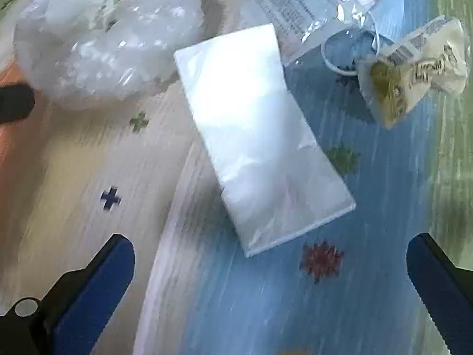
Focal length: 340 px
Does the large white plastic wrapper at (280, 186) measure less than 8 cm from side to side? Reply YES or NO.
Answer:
YES
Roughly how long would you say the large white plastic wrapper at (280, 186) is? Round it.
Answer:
It's about 12 cm long.
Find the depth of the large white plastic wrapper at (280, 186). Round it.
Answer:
Looks like 19 cm.
